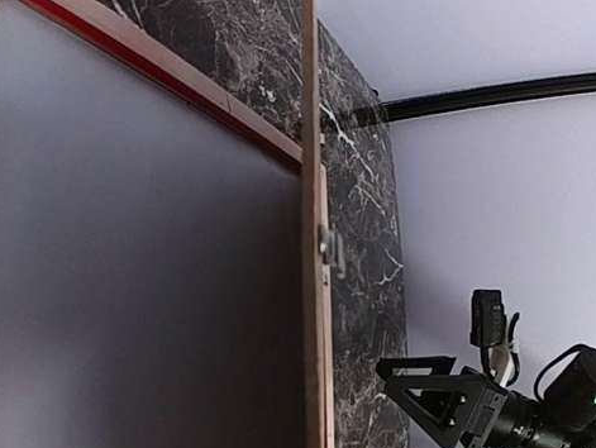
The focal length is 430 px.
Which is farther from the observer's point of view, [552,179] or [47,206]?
[552,179]

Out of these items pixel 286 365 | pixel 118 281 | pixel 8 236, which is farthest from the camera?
pixel 286 365

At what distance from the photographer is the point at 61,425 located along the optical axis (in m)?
0.154

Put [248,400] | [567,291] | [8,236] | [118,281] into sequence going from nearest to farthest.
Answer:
[8,236] < [118,281] < [248,400] < [567,291]

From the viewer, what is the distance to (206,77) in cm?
26.7

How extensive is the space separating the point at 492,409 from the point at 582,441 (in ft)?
0.378

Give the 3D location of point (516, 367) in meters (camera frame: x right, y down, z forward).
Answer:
(0.210, 0.136, 0.365)

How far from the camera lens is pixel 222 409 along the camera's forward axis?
0.255m

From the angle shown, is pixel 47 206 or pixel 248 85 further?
pixel 248 85

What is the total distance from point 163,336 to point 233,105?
165mm

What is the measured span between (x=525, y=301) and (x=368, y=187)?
0.376m

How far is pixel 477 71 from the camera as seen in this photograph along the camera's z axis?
0.715 m

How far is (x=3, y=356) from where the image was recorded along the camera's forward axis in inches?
5.44

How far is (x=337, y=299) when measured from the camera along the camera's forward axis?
44.8 cm

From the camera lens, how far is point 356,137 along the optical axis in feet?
1.919

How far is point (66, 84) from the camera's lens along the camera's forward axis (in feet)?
0.591

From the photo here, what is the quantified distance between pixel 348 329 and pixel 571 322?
18.81 inches

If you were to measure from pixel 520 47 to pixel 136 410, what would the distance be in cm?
74.1

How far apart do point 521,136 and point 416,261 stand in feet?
1.061

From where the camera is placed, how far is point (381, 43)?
0.625 metres

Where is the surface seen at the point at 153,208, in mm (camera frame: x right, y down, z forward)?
(-79, -9, 230)

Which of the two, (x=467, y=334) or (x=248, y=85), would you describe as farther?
(x=467, y=334)

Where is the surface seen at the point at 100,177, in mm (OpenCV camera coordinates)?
(-97, -23, 198)
